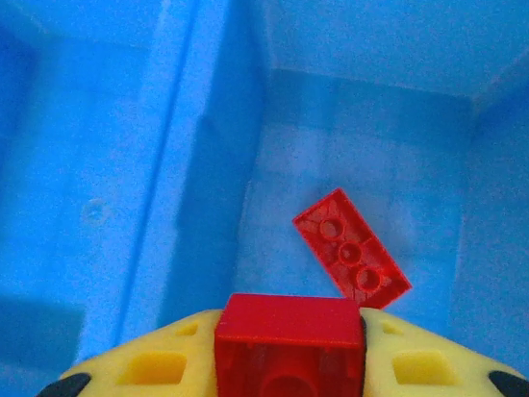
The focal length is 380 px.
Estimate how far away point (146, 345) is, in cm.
7.3
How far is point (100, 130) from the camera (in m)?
0.24
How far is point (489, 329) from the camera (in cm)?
17.3
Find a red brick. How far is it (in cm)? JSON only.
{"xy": [288, 343], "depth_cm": 7.0}
